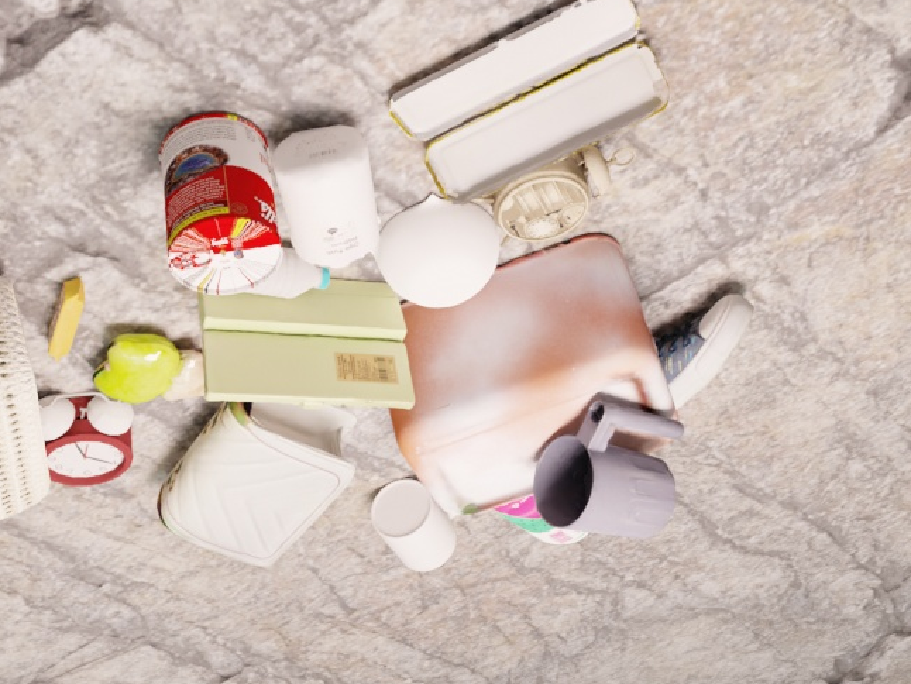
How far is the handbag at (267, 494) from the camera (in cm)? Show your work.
Endpoints: (163, 484), (350, 484)
Real span ~ 19.0 cm
Span in pixels = 350 - 163 = 187 px
Focal length ~ 1290 px
Distance = focal length * real span / span in pixels = 1290 * 19.0 / 187 = 131.1 cm
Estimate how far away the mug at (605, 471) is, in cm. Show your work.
Endpoints: (533, 481), (675, 481)
Real span ~ 12.8 cm
Span in pixels = 675 - 533 = 142 px
Distance = focal length * real span / span in pixels = 1290 * 12.8 / 142 = 116.3 cm
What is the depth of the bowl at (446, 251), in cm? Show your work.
Endpoints: (376, 251), (500, 251)
Real span ~ 11.1 cm
Span in pixels = 500 - 376 = 124 px
Distance = focal length * real span / span in pixels = 1290 * 11.1 / 124 = 115.5 cm
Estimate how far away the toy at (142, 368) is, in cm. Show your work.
Endpoints: (93, 376), (205, 376)
Real span ~ 10.4 cm
Span in pixels = 205 - 93 = 112 px
Distance = focal length * real span / span in pixels = 1290 * 10.4 / 112 = 119.8 cm
